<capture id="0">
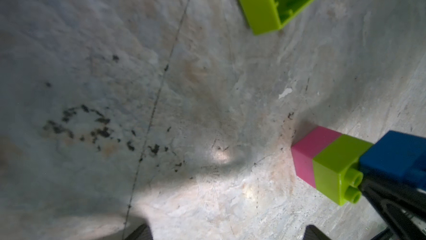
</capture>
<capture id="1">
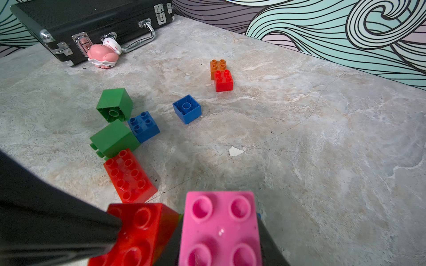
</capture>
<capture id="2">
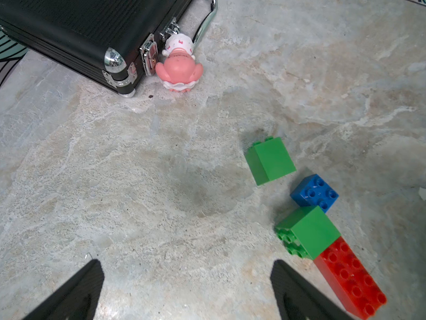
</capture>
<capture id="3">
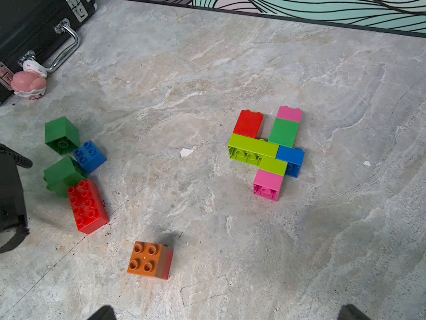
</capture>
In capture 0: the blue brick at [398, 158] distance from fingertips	11 centimeters.
